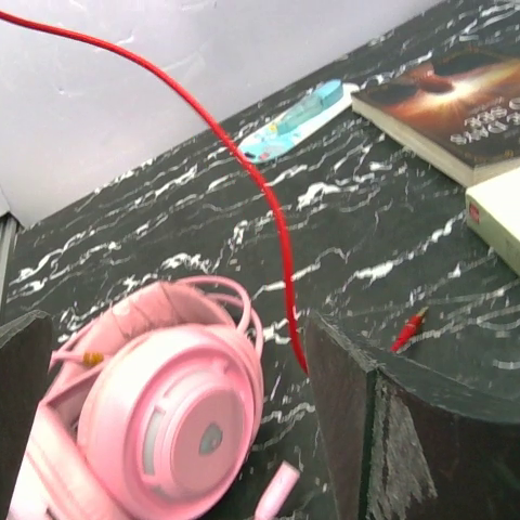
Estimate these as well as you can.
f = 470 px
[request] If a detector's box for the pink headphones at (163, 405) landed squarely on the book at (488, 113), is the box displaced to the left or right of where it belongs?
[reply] right
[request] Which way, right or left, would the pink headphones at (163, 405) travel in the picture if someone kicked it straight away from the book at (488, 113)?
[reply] left
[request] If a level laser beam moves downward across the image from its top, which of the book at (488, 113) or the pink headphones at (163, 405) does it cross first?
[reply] the book
